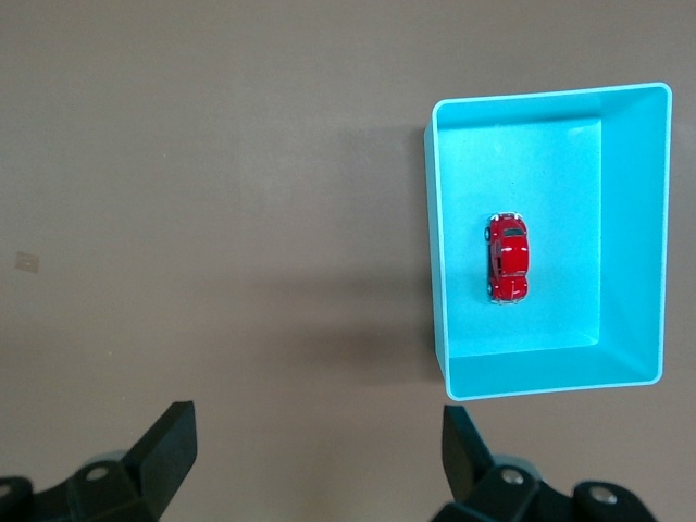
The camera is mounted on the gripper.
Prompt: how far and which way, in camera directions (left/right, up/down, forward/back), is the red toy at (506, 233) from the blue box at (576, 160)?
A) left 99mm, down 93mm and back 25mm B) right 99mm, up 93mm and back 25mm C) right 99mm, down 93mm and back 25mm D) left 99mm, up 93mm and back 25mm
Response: A

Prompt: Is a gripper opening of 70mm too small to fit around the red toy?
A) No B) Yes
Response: A

